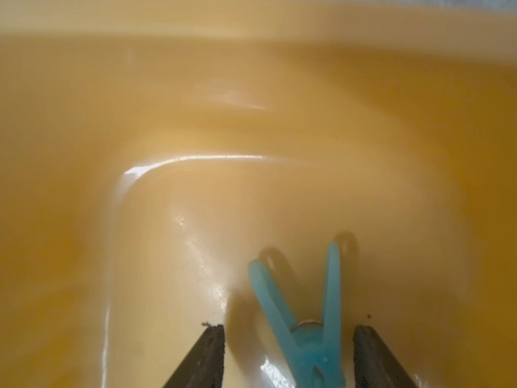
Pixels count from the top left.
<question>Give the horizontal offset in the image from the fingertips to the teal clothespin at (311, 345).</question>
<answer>right by 0.7 cm</answer>
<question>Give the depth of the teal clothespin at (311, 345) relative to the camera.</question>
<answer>9.5 cm</answer>
